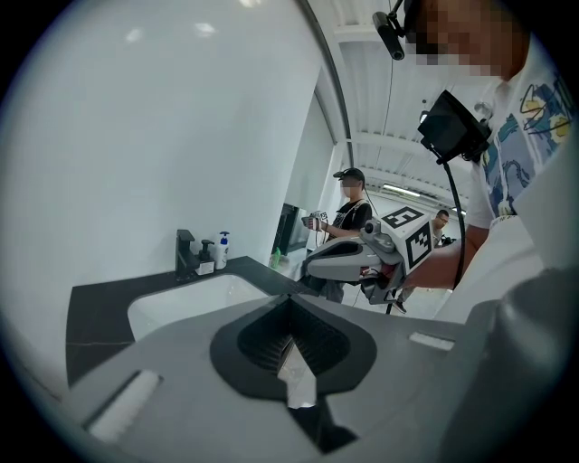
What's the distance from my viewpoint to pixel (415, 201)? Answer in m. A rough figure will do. 3.0 m
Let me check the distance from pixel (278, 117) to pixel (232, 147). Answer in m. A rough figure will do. 0.4 m
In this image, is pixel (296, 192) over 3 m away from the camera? nope
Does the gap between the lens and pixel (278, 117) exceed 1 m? nope
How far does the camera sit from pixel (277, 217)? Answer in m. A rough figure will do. 0.9 m
